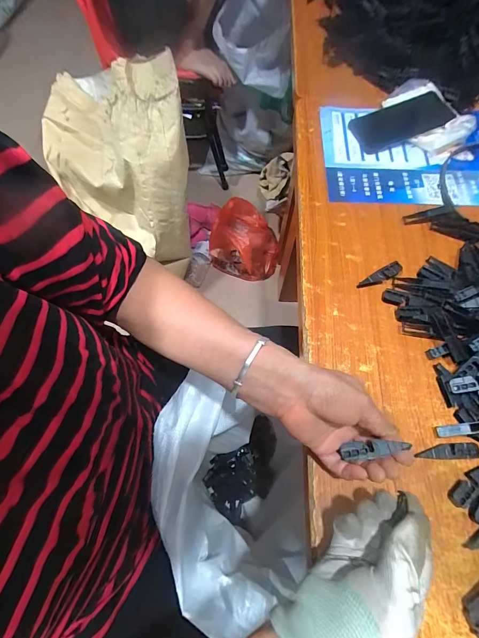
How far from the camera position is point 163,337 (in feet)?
1.058

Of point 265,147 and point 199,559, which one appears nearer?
point 199,559

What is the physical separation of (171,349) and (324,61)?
2.162ft

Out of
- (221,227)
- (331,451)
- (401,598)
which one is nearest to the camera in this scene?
(401,598)

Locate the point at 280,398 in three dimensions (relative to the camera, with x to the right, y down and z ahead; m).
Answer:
(0.037, 0.071, 0.286)

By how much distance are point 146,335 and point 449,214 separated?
0.460m

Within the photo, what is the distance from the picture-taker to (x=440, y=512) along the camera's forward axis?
33.0 cm

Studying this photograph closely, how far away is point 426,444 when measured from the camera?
354 millimetres

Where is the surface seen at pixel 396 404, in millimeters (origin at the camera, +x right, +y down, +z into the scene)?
(182, 99, 371)

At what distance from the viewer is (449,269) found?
43.7 centimetres

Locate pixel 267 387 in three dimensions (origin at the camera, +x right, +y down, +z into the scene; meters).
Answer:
(0.025, 0.062, 0.291)

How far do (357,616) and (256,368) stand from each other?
18.5 centimetres

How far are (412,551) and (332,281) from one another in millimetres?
295

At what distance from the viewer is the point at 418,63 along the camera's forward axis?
59.2 centimetres

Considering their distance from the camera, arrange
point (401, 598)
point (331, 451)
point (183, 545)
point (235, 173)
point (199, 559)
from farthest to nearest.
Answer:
point (235, 173) → point (199, 559) → point (183, 545) → point (331, 451) → point (401, 598)

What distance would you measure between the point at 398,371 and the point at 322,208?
25.4 cm

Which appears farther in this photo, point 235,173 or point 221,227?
point 235,173

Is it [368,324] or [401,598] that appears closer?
[401,598]

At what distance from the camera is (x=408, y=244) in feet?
1.499

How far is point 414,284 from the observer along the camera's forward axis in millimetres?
421

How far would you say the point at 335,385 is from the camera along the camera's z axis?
27.6 cm

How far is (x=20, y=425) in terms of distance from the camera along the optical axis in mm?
216

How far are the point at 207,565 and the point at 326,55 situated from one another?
882mm
